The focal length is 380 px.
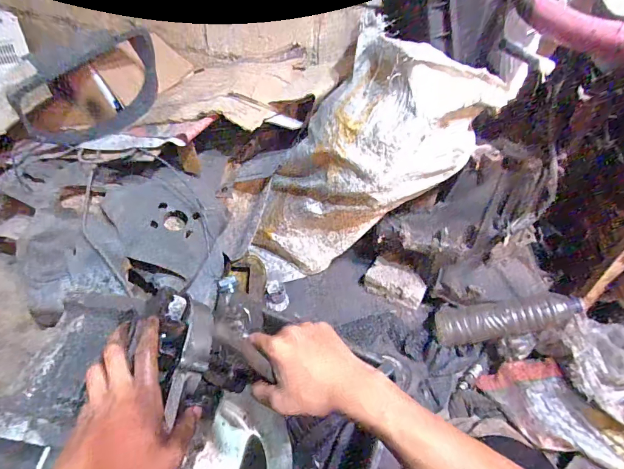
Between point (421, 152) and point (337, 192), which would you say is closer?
point (421, 152)

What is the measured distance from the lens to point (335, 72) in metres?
0.872

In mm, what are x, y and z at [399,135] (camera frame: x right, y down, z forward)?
(158, -179, 687)

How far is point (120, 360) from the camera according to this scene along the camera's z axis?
31.7 centimetres

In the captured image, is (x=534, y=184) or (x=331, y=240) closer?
(x=534, y=184)

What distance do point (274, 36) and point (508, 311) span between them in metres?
1.012

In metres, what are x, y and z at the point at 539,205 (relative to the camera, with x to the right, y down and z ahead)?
(0.494, -0.063, 0.824)

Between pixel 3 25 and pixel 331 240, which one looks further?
pixel 3 25

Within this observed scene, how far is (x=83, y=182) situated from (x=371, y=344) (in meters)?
0.771

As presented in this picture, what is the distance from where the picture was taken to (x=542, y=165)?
78.9cm

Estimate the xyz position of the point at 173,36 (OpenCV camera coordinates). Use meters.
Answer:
(-0.462, -0.656, 1.262)

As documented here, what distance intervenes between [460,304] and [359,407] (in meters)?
0.725

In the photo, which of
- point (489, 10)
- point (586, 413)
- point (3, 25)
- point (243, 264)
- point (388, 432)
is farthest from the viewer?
point (3, 25)

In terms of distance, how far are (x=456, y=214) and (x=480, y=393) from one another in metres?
0.408

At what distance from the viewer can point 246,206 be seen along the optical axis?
1050 millimetres

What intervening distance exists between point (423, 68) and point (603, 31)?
9.44 inches

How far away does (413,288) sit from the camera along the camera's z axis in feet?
3.379

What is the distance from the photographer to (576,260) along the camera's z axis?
0.894m

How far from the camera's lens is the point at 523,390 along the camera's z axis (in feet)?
2.667

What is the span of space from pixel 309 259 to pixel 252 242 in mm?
162

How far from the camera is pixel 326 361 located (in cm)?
33.9

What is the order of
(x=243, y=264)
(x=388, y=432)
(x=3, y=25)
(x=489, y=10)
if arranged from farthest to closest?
(x=3, y=25) > (x=243, y=264) > (x=489, y=10) > (x=388, y=432)

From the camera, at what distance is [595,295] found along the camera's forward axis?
34.11 inches
